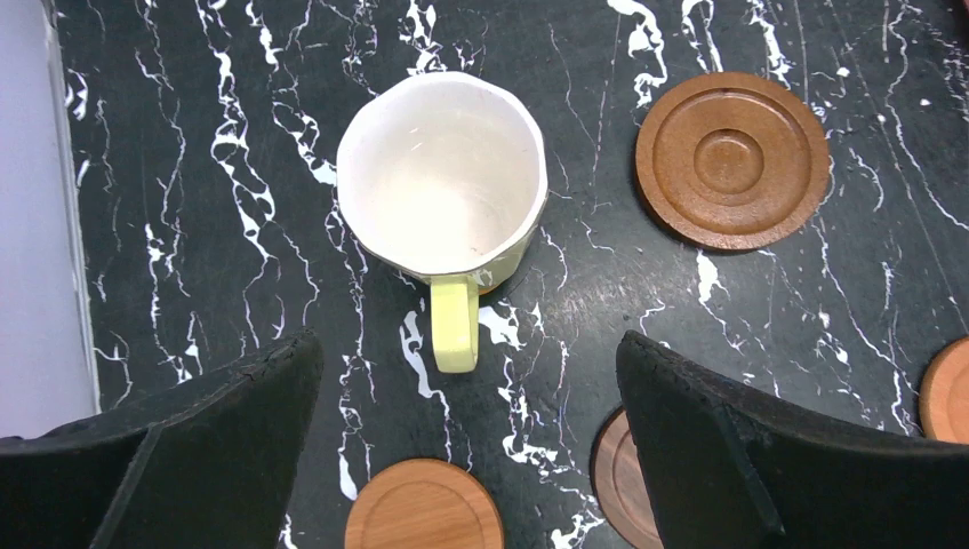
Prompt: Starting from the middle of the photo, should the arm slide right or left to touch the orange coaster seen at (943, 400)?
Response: right

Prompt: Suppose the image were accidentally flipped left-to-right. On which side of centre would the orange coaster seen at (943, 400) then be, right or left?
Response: left

